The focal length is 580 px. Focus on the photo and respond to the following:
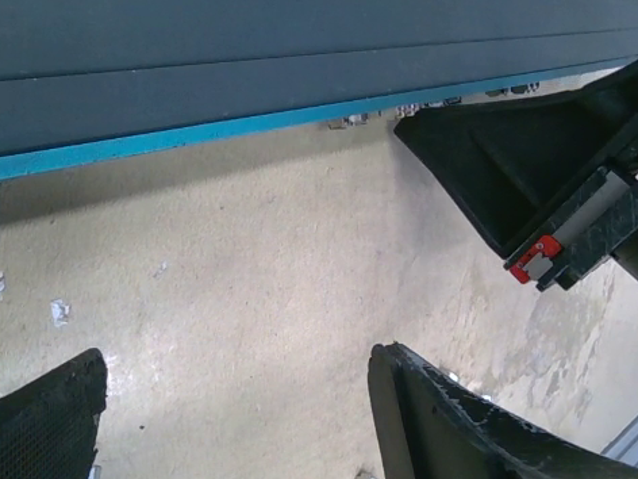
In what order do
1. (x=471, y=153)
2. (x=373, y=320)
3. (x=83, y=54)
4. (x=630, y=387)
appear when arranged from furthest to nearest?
(x=630, y=387), (x=373, y=320), (x=471, y=153), (x=83, y=54)

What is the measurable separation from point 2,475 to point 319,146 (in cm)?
18.6

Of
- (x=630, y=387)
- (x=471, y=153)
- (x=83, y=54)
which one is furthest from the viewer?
(x=630, y=387)

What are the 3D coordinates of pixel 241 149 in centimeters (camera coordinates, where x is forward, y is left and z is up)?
(21.8, 3.0, 3.4)

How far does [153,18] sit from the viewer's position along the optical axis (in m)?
0.143

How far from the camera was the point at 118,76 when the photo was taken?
137 millimetres

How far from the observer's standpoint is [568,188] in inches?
8.36

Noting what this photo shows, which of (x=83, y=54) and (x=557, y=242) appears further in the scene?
(x=557, y=242)

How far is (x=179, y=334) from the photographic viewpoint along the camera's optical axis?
0.204 metres

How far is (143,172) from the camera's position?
0.624 ft

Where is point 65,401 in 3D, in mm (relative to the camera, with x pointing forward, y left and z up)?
(112, 51, -32)

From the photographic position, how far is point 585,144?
0.220 metres

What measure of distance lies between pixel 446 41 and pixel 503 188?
63 millimetres

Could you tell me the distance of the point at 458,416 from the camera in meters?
0.103

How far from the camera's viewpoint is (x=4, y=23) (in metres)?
0.118

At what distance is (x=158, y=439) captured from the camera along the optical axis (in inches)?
7.90

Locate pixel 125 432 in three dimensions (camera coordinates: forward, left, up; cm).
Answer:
(19.1, 6.6, -6.6)

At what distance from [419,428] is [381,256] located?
0.165m

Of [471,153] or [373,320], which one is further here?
[373,320]

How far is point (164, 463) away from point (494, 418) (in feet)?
0.465

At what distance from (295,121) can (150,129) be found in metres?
0.050

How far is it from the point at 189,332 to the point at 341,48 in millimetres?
111

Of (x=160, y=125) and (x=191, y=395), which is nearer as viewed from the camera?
(x=160, y=125)
